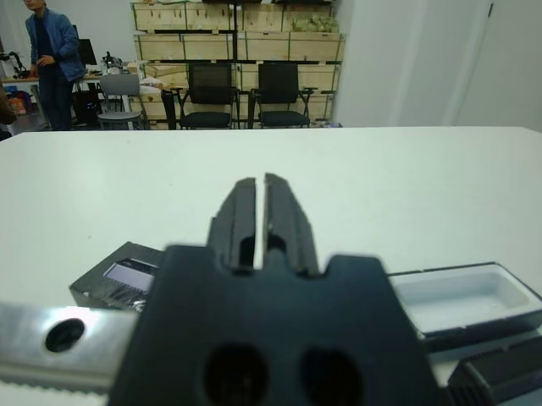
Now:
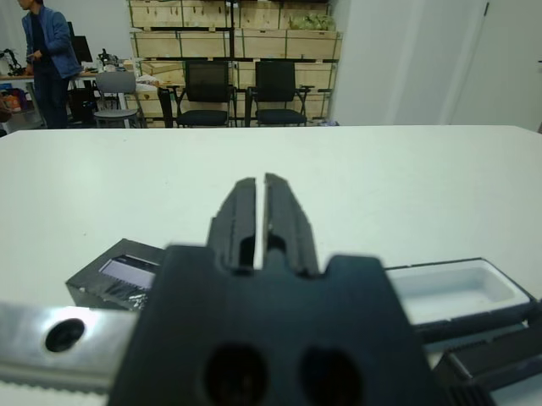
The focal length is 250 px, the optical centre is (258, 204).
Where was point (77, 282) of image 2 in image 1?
[81, 287]
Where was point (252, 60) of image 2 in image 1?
[255, 62]
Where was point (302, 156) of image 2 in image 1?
[307, 157]
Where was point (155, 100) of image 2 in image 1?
[158, 102]
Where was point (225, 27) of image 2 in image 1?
[228, 29]
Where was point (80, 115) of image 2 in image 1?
[84, 117]
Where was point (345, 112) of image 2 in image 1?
[348, 114]
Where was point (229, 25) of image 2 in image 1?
[232, 28]
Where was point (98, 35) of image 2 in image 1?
[102, 37]
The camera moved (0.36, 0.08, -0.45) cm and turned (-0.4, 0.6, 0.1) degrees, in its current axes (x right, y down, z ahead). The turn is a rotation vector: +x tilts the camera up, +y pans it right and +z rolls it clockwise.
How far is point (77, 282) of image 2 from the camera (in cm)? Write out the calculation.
In image 1: (81, 287)
Lens distortion: small
With the camera's turn undone = (81, 287) rotated by (0.4, -0.6, -0.1) degrees = (78, 286)
Shift in y = 286 - 282 = 4 px, too small to triangulate
Depth by eye ~ 17.0 cm
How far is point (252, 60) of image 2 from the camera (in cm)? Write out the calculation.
In image 1: (255, 62)
Lens distortion: small
With the camera's turn undone = (255, 62) rotated by (0.4, -0.6, -0.1) degrees = (252, 60)
Shift in x = 252 - 252 = 0 px, too small to triangulate
Depth by eye ~ 250.3 cm
